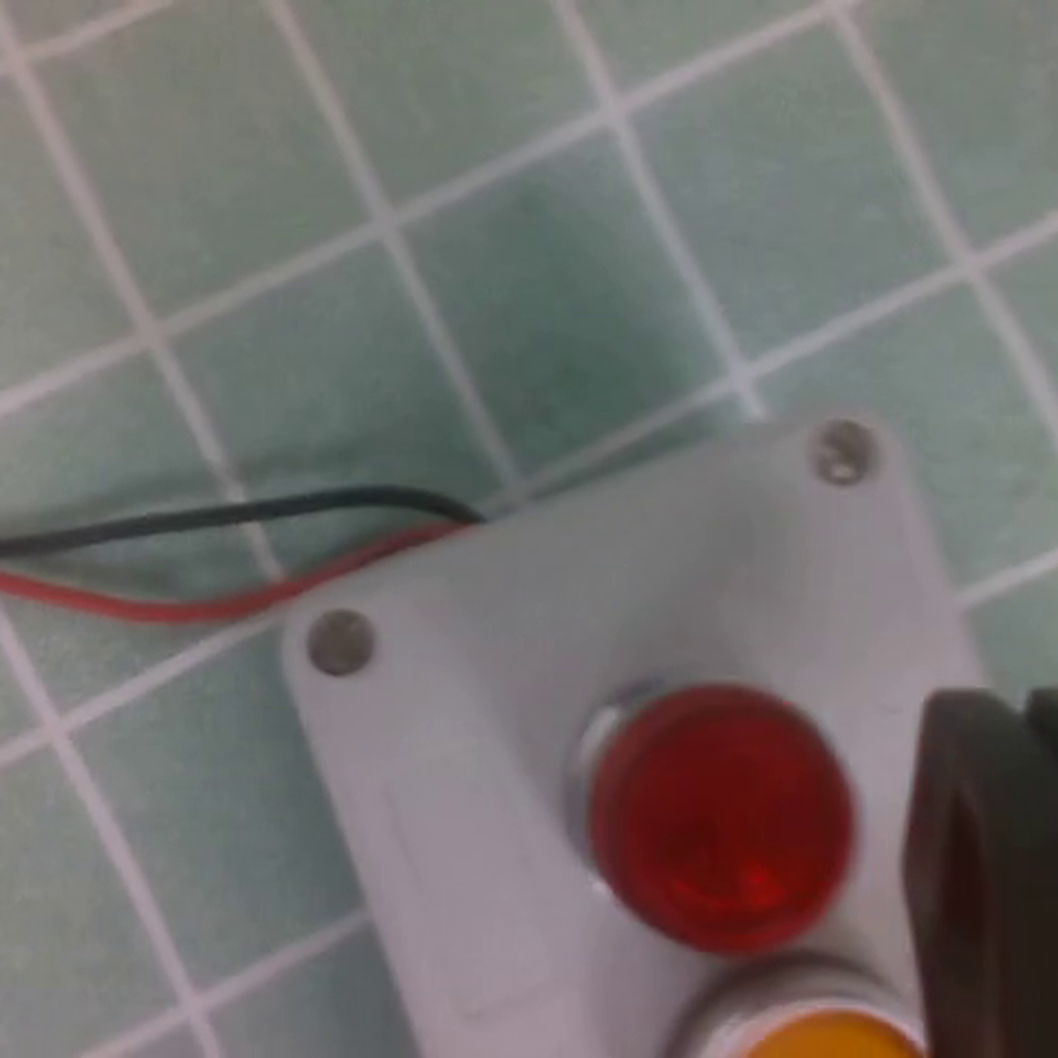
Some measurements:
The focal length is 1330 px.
What's the grasp width for the button (m)? 0.029 m.
What distance separates the box from the camera (m)? 0.142 m.
